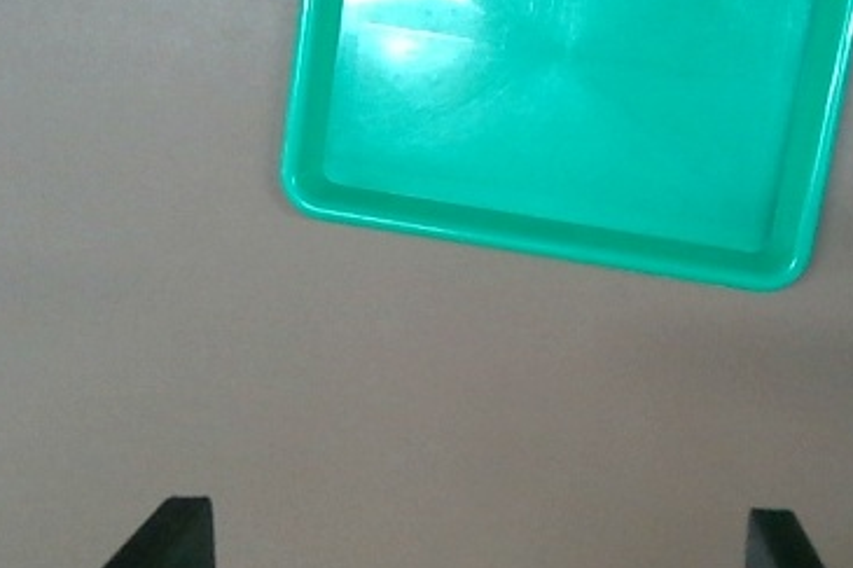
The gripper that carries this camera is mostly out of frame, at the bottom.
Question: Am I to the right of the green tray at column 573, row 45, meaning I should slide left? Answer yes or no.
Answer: No

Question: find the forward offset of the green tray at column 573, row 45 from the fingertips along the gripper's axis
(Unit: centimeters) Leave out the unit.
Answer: 42.5

